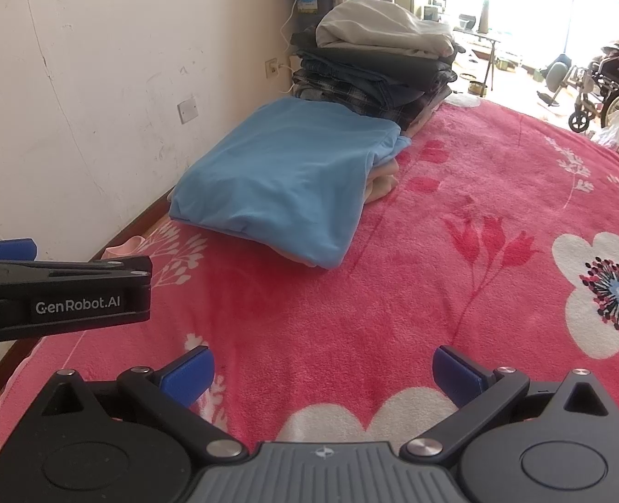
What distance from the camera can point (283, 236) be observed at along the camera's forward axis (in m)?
0.33

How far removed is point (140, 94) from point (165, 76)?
0.385 feet

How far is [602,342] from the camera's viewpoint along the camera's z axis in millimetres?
266

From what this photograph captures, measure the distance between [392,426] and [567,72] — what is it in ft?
7.72

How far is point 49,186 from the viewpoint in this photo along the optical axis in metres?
0.80

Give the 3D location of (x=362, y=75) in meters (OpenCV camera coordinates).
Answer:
(0.080, -0.275, 0.480)

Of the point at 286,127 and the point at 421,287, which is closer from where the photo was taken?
the point at 421,287

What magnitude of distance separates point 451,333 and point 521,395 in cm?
25.2

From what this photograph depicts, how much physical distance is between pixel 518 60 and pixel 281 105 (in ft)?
9.09

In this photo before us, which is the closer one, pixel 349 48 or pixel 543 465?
pixel 543 465

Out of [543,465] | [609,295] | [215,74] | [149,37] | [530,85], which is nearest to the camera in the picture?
[543,465]

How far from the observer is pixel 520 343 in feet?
0.94

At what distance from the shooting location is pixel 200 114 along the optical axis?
1.22 m

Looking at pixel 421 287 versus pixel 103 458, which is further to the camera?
pixel 421 287

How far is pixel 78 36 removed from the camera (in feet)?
2.20

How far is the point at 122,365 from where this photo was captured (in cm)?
30.2

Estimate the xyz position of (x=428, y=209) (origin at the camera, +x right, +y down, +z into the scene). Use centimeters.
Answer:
(15.5, -5.5, 42.6)

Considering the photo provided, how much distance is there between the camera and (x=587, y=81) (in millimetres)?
1375

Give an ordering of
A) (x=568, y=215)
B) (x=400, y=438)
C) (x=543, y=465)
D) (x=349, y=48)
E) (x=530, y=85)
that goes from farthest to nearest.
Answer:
1. (x=530, y=85)
2. (x=349, y=48)
3. (x=568, y=215)
4. (x=400, y=438)
5. (x=543, y=465)

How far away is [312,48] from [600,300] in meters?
0.57

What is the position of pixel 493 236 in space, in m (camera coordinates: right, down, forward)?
(0.231, -0.021, 0.388)

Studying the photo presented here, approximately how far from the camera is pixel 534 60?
1965mm

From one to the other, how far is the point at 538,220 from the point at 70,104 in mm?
1155
